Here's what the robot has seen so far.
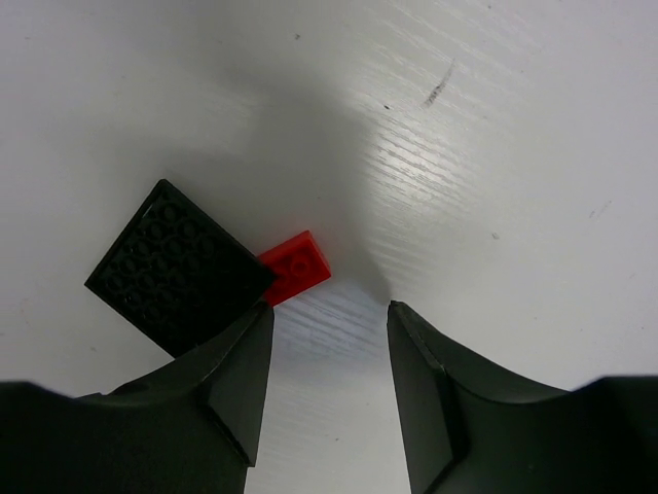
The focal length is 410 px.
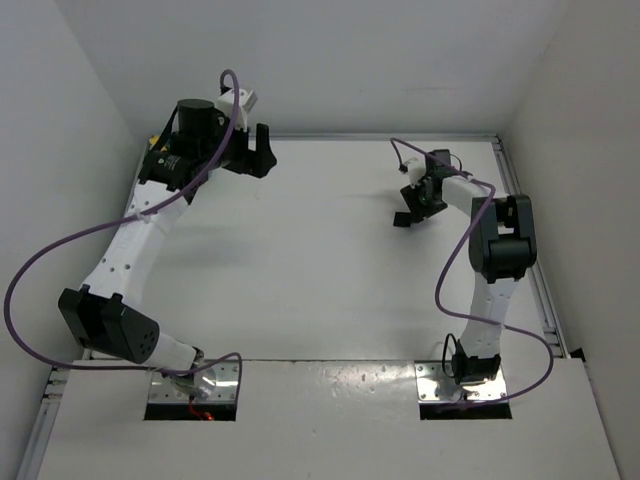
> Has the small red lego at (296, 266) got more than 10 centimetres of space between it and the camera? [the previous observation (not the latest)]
yes
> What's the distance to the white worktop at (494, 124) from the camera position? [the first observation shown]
13.3 centimetres
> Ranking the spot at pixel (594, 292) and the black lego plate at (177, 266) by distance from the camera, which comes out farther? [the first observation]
the spot at pixel (594, 292)
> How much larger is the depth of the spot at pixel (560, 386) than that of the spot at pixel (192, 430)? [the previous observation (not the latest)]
11.8 centimetres
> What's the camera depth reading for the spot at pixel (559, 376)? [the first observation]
18.0 centimetres
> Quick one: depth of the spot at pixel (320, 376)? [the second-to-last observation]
16.5 centimetres
